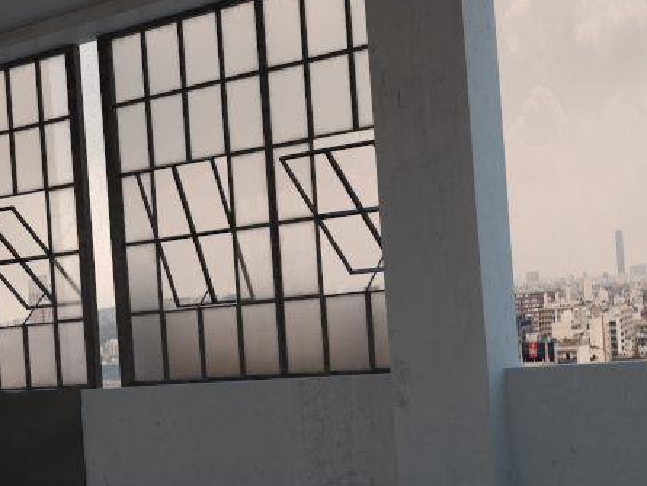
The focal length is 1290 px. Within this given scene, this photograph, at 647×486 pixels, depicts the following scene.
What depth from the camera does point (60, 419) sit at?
837 centimetres

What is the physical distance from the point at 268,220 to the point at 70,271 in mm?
1673

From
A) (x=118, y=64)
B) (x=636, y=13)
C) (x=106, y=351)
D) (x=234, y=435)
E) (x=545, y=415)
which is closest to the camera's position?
(x=545, y=415)

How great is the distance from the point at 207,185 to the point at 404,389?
190 centimetres

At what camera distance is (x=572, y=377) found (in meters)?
6.42

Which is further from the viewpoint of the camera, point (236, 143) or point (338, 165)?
point (236, 143)

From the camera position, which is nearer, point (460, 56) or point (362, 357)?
point (460, 56)

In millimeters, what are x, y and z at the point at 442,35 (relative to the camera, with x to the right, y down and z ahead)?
(594, -1037, 6671)

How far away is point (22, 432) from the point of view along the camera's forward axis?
8.58 m

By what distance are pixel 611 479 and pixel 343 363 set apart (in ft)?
5.62

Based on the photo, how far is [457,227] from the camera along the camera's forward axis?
6.59 meters

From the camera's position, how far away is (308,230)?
7491 mm

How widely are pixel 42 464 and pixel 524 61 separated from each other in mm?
29670

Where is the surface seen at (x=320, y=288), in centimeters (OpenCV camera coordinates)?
(-2, 26, 742)

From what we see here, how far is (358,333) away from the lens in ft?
23.9

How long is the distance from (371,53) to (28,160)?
300 centimetres

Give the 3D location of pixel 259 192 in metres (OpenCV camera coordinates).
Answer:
(-0.38, -0.30, 7.70)

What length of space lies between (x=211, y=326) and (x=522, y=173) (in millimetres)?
29294

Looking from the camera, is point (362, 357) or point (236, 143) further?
point (236, 143)

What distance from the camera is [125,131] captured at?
8.31 metres

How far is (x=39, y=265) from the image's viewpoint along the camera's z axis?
881 cm

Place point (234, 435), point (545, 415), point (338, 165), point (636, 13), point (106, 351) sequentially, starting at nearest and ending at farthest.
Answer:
point (545, 415)
point (338, 165)
point (234, 435)
point (636, 13)
point (106, 351)

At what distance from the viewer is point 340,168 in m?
7.11
